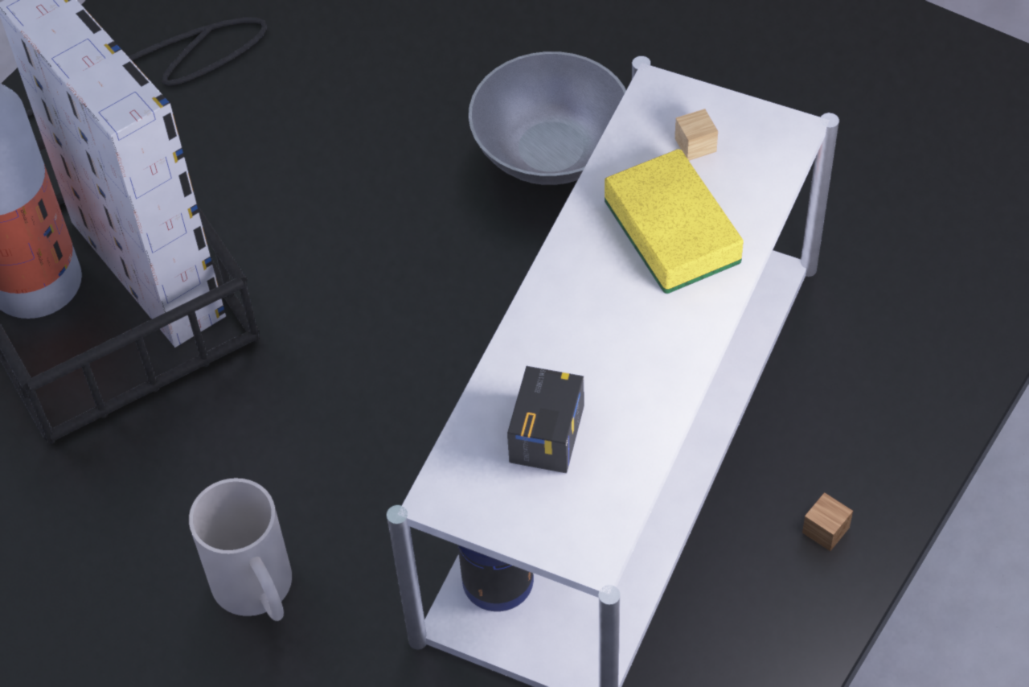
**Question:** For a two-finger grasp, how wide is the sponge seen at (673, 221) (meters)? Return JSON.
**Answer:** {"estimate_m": 0.08}

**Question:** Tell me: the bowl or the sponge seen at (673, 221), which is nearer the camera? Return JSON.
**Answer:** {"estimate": "sponge"}

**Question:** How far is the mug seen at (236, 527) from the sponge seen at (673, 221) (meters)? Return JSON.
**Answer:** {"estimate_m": 0.45}

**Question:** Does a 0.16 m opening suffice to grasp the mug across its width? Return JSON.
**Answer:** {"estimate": true}

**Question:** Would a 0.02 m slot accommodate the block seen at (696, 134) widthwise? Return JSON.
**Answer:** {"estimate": false}

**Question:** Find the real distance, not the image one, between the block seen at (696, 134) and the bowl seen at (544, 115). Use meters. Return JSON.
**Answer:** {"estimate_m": 0.35}

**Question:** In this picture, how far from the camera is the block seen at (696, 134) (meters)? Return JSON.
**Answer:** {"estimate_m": 1.69}

